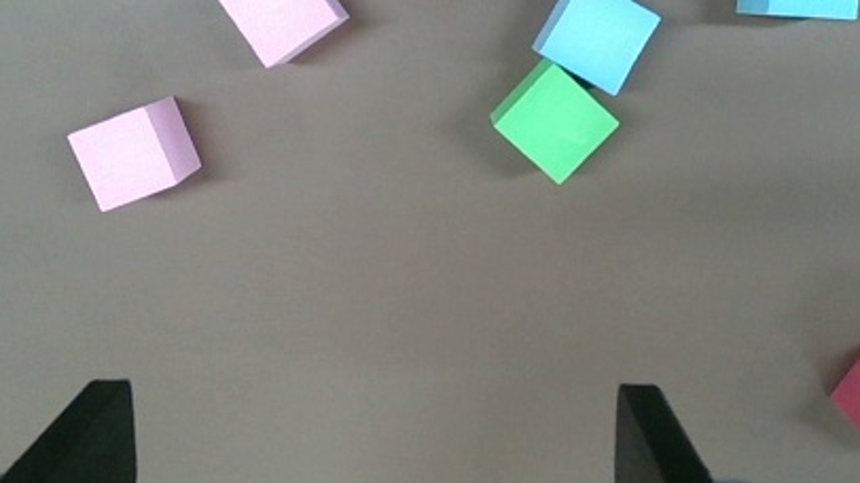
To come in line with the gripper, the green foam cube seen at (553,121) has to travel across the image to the left.
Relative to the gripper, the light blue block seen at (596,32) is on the right.
